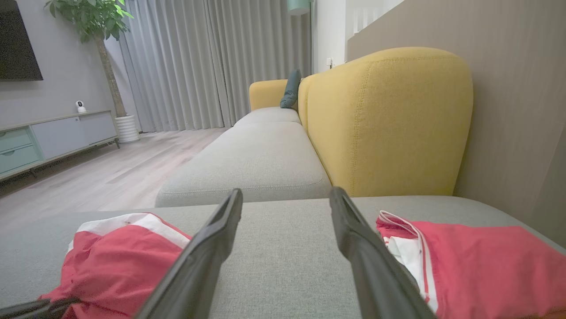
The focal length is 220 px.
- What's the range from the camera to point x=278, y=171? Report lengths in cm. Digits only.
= 69
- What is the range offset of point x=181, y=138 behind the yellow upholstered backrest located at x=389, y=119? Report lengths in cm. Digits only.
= 261
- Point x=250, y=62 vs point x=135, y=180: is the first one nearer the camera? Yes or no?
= No.
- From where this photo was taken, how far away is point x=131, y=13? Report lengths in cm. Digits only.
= 317
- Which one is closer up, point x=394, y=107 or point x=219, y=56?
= point x=394, y=107
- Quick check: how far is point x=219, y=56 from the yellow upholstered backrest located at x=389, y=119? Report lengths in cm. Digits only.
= 363
